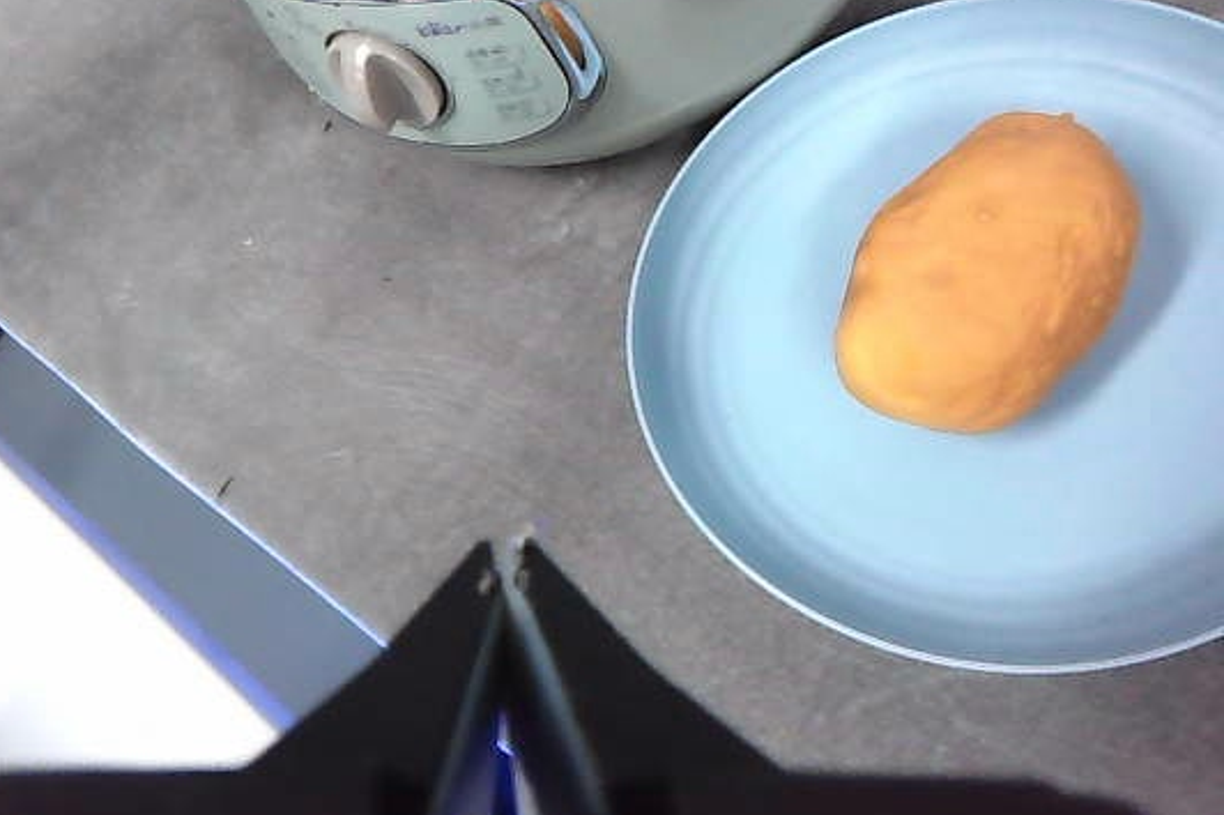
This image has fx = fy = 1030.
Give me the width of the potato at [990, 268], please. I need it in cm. My estimate is 6.1 centimetres.
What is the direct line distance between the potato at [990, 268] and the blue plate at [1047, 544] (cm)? Close to 7.8 centimetres.
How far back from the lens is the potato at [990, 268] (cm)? I'd estimate 25.4 centimetres.
